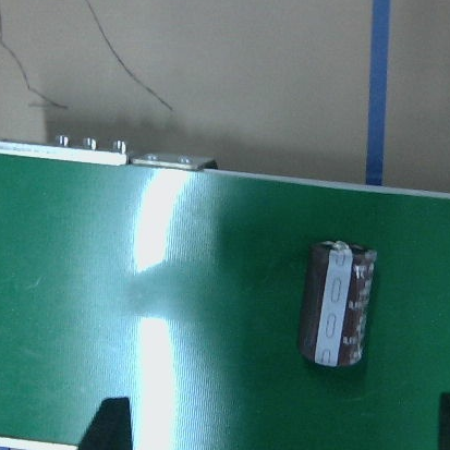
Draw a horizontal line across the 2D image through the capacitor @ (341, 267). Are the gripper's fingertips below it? yes
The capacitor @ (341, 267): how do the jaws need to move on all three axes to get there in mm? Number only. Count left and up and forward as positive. [-33, 31, 70]
